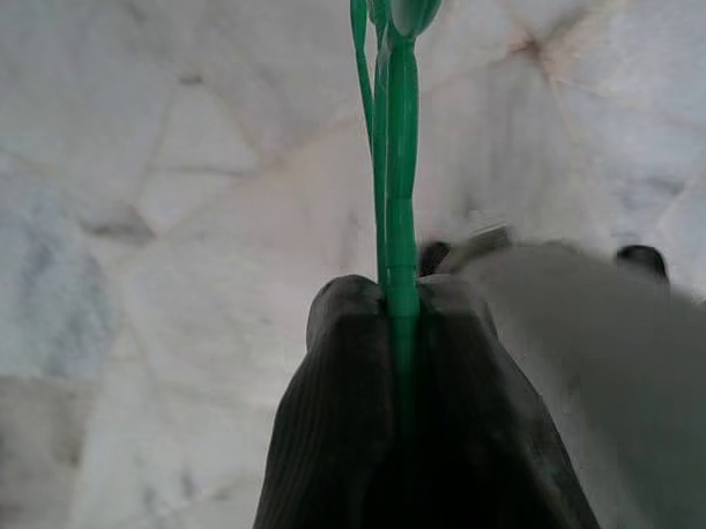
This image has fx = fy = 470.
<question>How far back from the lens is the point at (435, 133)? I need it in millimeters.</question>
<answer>~624mm</answer>
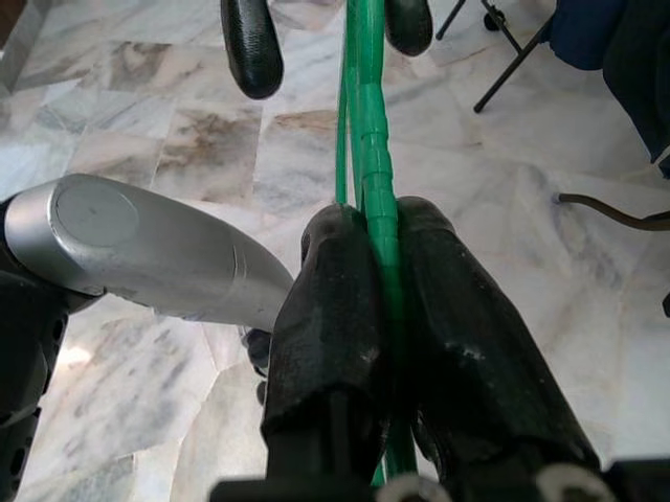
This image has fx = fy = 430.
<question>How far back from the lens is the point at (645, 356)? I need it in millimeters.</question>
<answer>~848mm</answer>
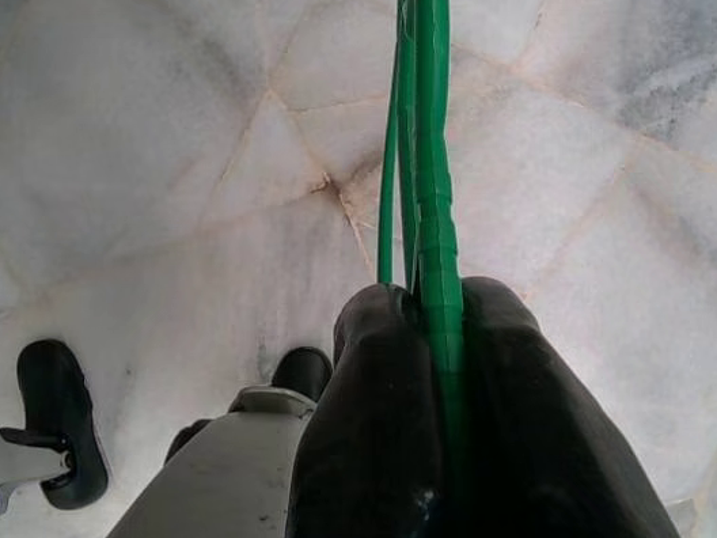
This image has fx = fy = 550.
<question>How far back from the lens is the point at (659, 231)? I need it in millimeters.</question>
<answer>~652mm</answer>
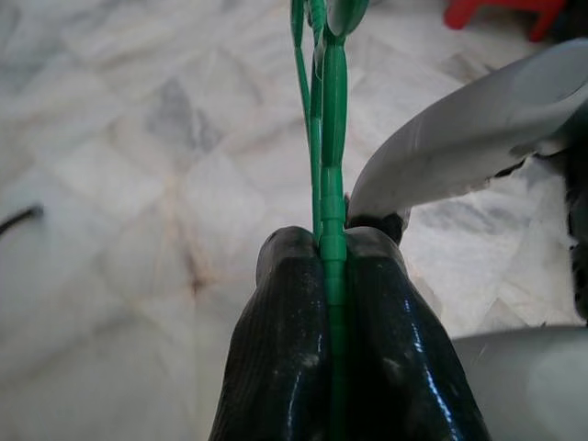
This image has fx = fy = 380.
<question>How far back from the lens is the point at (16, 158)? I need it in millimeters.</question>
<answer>~933mm</answer>
